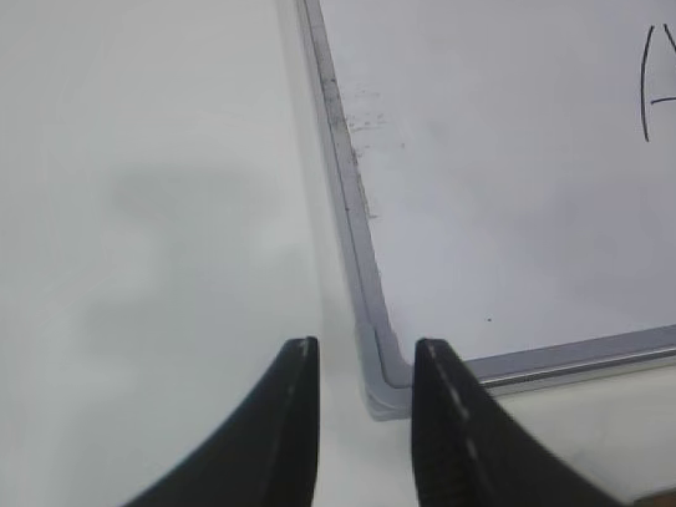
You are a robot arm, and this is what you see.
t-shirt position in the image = No t-shirt in view.
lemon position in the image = Lemon not found.
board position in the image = [517, 193]
